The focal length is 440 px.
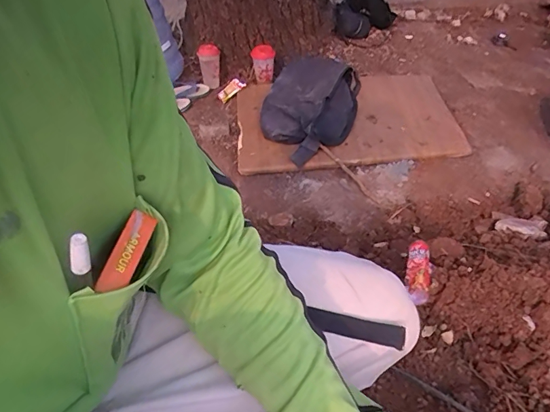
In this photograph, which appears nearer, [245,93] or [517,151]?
[517,151]

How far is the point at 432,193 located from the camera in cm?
128.2

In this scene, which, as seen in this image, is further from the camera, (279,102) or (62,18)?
(279,102)

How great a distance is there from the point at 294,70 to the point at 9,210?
56.61 inches

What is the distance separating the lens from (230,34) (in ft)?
5.66

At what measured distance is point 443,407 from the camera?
25.93 inches

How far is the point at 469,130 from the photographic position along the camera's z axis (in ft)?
4.84

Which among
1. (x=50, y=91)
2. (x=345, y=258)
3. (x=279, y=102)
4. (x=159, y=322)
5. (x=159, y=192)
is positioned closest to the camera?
(x=50, y=91)

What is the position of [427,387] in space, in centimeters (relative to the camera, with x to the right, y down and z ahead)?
(23.7, 28.3, 68.4)

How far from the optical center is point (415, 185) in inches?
51.91

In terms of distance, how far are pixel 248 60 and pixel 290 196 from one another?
28.94 inches

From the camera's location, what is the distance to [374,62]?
186.9 cm

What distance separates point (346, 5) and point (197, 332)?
6.862 ft

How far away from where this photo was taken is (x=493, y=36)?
206.7 cm

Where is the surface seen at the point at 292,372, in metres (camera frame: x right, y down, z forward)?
(0.015, 0.135, 0.356)

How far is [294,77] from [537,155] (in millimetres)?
823

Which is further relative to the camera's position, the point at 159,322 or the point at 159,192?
the point at 159,322

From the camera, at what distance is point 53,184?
8.30 inches

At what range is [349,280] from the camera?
1.656ft

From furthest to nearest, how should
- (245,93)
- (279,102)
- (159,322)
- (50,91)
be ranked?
1. (245,93)
2. (279,102)
3. (159,322)
4. (50,91)

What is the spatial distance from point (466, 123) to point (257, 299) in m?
1.37

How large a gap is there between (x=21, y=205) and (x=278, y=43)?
5.585ft

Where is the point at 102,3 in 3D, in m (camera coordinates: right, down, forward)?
(-0.088, -0.103, 0.224)
